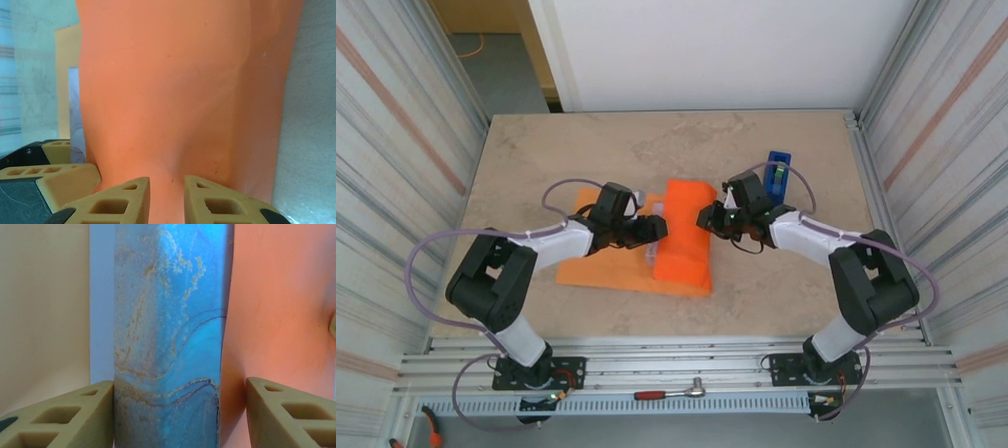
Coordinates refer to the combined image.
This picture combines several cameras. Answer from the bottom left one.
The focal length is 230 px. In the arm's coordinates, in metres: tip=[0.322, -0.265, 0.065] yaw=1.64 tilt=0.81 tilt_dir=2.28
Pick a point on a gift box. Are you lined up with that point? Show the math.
Gift box: pixel (168, 314)
Where the gripper would land if lowered straight down: (179, 389)
Error right in the image ≈ -0.023 m
Error up in the image ≈ 0.032 m
Image right, in the arm's axes = (cos(yaw), sin(yaw)) = (cos(1.64), sin(1.64)) = (-0.069, 0.998)
Image up, in the arm's axes = (-sin(yaw), cos(yaw)) = (-0.998, -0.069)
Move = error right * image right + error up * image up = -0.023 * (-0.069, 0.998) + 0.032 * (-0.998, -0.069) = (-0.030, -0.025) m
New position = tip + move = (0.322, -0.265) + (-0.030, -0.025) = (0.292, -0.290) m
Length of the move = sqrt((-0.030)^2 + (-0.025)^2) = 0.039 m
Lined up (within 0.02 m)? 0.039 >= 0.02, so no
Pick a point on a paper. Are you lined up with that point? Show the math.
Paper: pixel (285, 285)
Where the gripper would land if lowered straight down: (179, 389)
Error right in the image ≈ 0.047 m
Error up in the image ≈ 0.044 m
Image right, in the arm's axes = (cos(yaw), sin(yaw)) = (cos(1.64), sin(1.64)) = (-0.069, 0.998)
Image up, in the arm's axes = (-sin(yaw), cos(yaw)) = (-0.998, -0.069)
Move = error right * image right + error up * image up = 0.047 * (-0.069, 0.998) + 0.044 * (-0.998, -0.069) = (-0.047, 0.044) m
New position = tip + move = (0.322, -0.265) + (-0.047, 0.044) = (0.275, -0.221) m
Length of the move = sqrt((-0.047)^2 + 0.044^2) = 0.064 m
Lined up (within 0.02 m)? 0.064 >= 0.02, so no
